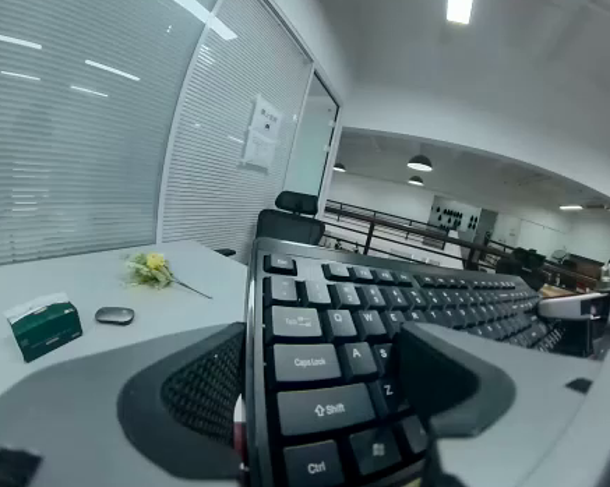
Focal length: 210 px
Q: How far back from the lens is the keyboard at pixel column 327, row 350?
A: about 3.3 inches
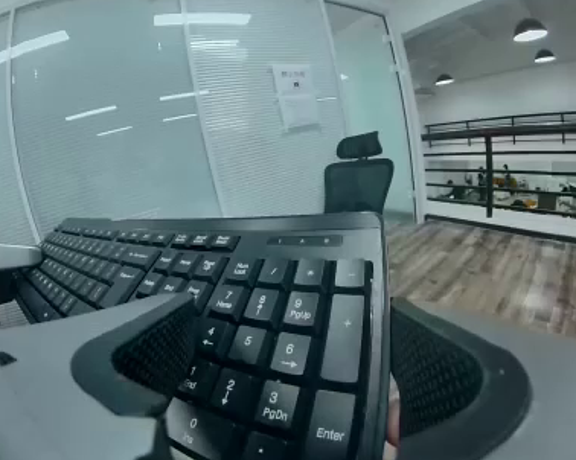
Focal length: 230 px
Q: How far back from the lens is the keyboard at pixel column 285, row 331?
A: about 3.4 inches
